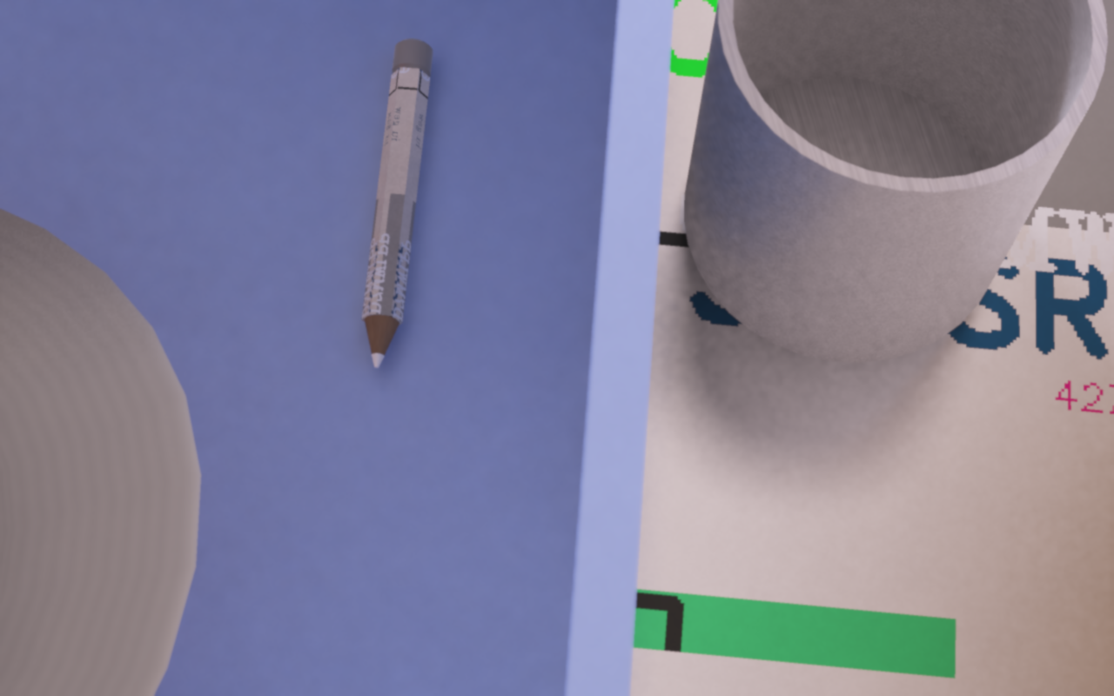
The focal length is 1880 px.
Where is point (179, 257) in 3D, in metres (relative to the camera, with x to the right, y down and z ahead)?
(-0.093, -0.022, 0.462)

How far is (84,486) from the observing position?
32.1 centimetres

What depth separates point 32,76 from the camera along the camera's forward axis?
481 millimetres

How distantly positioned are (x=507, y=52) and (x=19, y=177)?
12.7 centimetres

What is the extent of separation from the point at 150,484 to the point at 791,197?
0.150 meters

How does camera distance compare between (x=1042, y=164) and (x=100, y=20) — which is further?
(x=100, y=20)

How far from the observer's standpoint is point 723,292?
1.500ft

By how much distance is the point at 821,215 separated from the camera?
392mm

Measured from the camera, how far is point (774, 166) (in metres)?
0.388

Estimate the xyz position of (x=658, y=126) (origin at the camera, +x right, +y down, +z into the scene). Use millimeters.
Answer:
(16, -34, 289)

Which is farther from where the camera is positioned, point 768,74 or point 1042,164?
point 768,74

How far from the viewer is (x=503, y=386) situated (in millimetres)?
451

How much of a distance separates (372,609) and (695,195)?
0.123 m

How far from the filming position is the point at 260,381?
450mm

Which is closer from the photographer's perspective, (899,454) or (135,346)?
(135,346)

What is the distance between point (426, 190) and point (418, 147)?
0.036ft

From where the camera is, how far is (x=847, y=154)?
0.475 m
